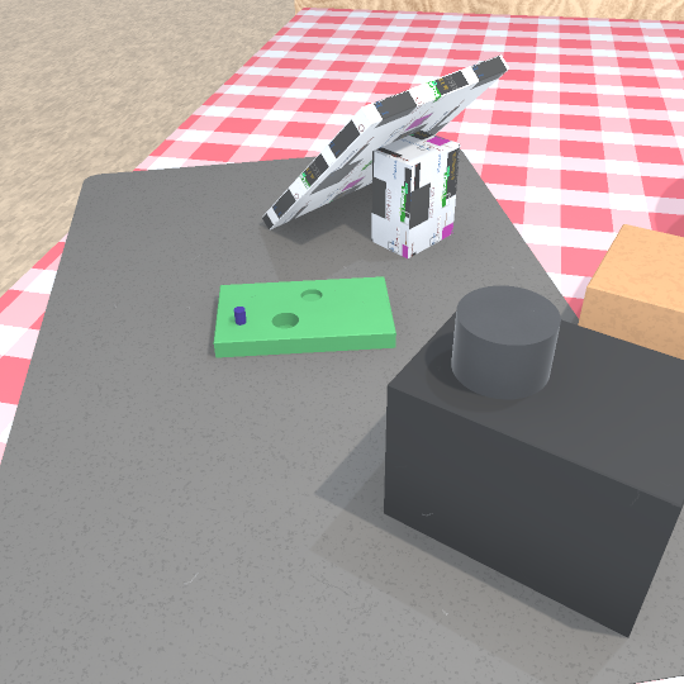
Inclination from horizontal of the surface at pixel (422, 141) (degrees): 0
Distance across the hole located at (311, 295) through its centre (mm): 12
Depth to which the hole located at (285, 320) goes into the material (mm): 8
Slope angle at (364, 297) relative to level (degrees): 0
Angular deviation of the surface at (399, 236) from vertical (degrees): 0
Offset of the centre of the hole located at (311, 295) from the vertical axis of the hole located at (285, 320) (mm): 27
